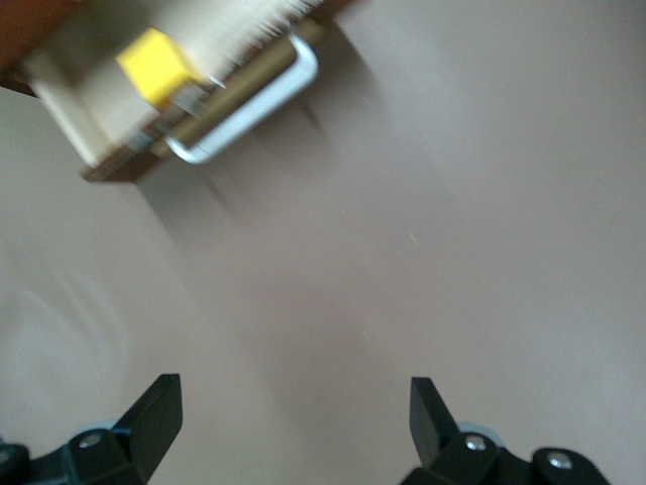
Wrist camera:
From the camera's viewpoint, the farther of the spot at x=616, y=306 and the spot at x=52, y=463 is the spot at x=616, y=306.
Measured from the camera, the closer of the spot at x=342, y=386 and the spot at x=246, y=113 is the spot at x=246, y=113.
Relative to the camera, the spot at x=245, y=174 sits at a depth of 54.3 cm.
The distance from the spot at x=575, y=309 to the spot at x=616, y=306 is 4.7 cm.
A straight line from the spot at x=485, y=64 to the spot at x=245, y=174 would be 34.0 cm long.
